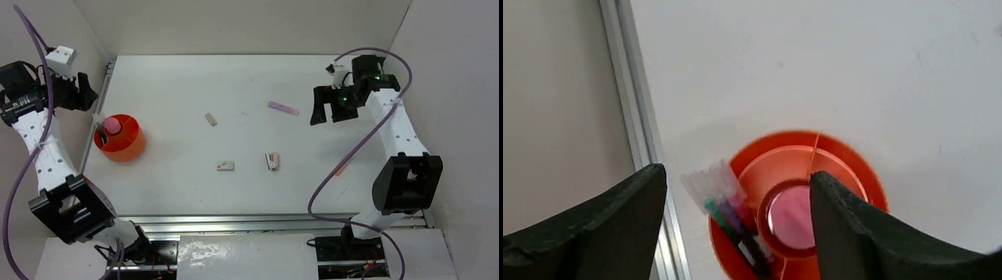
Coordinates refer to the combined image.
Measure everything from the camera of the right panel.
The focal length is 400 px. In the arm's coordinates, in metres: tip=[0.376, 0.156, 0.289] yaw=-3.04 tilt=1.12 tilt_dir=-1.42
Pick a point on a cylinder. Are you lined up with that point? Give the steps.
Cylinder: pixel (790, 215)
Where the gripper would land, going straight down: (765, 201)
Gap right in the picture ≈ 0.018 m
Gap up in the picture ≈ -0.010 m
Picture right, in the arm's axes = (cos(yaw), sin(yaw)) = (cos(-3.04), sin(-3.04)) = (-0.995, -0.101)
Picture up, in the arm's axes = (-sin(yaw), cos(yaw)) = (0.101, -0.995)
Move = gap right × picture right + gap up × picture up = 0.018 × (-0.995, -0.101) + (-0.010) × (0.101, -0.995) = (-0.019, 0.008) m
Goal = tip + move = (0.376, 0.156) + (-0.019, 0.008) = (0.357, 0.164) m
Distance to move = √((-0.019)² + 0.008²) = 0.021 m
Lined up (within 0.02 m)? 0.021 ≥ 0.02, so no
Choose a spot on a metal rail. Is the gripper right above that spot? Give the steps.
Metal rail: pixel (641, 149)
Where the gripper would land, going straight down: (765, 201)
Gap right in the picture ≈ -0.162 m
Gap up in the picture ≈ 0.073 m
Picture right, in the arm's axes = (cos(yaw), sin(yaw)) = (cos(-3.04), sin(-3.04)) = (-0.995, -0.101)
Picture up, in the arm's axes = (-sin(yaw), cos(yaw)) = (0.101, -0.995)
Move = gap right × picture right + gap up × picture up = -0.162 × (-0.995, -0.101) + 0.073 × (0.101, -0.995) = (0.169, -0.056) m
Goal = tip + move = (0.376, 0.156) + (0.169, -0.056) = (0.545, 0.100) m
Distance to move = √(0.169² + (-0.056)²) = 0.178 m
Lined up (within 0.02 m)? 0.178 ≥ 0.02, so no
